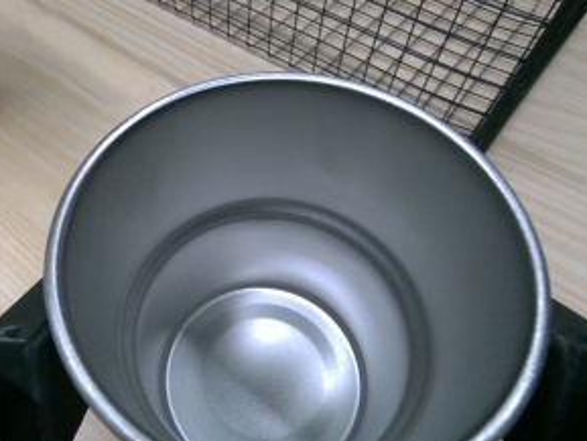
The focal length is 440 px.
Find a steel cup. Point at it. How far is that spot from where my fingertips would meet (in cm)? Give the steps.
Where the fingertips would meet: at (266, 269), depth ~ 11.2 cm
Steel cup: at (263, 374), depth ~ 11.8 cm
Ahead = object depth - fingertip depth = 11.8 - 11.2 = 0.6 cm
Right of the fingertips ~ 0.0 cm
Down from the fingertips ~ 2.9 cm
Distance = sqrt(ahead**2 + right**2 + down**2) = sqrt(0.6**2 + 0.0**2 + 2.9**2) = 3.0 cm
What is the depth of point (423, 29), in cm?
24.3
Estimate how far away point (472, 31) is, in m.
0.243
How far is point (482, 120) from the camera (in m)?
0.175
